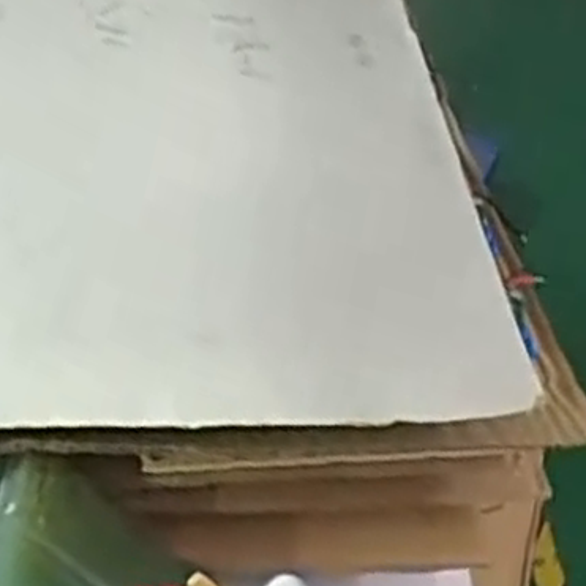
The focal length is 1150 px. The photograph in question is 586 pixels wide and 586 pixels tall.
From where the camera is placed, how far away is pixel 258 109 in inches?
21.38

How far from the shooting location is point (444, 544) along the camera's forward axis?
44.2cm

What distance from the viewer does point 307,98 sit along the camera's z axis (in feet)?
1.790

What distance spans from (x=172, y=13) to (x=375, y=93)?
0.121 meters

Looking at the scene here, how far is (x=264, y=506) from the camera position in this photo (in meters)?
0.422

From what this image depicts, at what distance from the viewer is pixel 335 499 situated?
42.6 centimetres

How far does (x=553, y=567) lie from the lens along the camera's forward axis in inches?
59.26

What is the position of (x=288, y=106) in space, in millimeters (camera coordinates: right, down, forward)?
(-2, -88, 541)

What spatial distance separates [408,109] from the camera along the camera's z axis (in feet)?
1.747

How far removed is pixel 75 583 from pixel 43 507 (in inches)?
1.02

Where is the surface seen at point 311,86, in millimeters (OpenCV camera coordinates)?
(9, -100, 553)

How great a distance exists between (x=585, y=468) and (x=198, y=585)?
1892mm

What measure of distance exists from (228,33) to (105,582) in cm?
30.7

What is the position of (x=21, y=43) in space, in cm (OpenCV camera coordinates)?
(-13.5, -12.4, 57.7)

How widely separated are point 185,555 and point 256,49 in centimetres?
26.0

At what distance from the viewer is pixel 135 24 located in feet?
1.907

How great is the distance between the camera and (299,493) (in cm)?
42.3

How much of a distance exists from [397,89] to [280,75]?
0.057 metres
